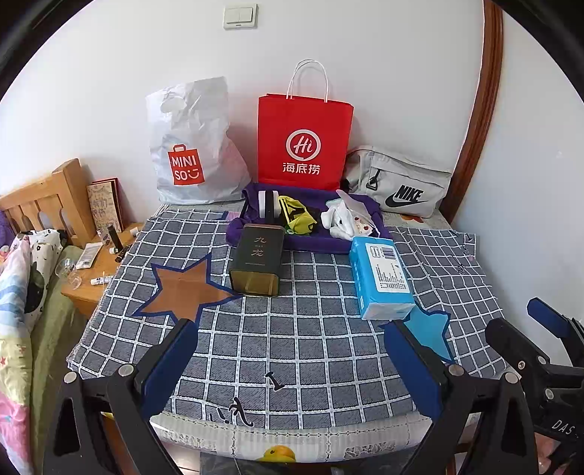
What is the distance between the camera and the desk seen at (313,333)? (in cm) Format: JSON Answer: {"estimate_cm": 33.5}
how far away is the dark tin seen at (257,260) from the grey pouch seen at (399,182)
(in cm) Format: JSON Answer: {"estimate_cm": 46.6}
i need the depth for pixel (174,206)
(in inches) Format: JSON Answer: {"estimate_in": 22.0}
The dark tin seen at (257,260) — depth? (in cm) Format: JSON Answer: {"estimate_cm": 36.0}
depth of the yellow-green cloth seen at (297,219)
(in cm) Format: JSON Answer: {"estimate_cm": 48.6}
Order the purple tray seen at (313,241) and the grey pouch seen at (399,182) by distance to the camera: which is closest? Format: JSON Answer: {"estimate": "purple tray"}
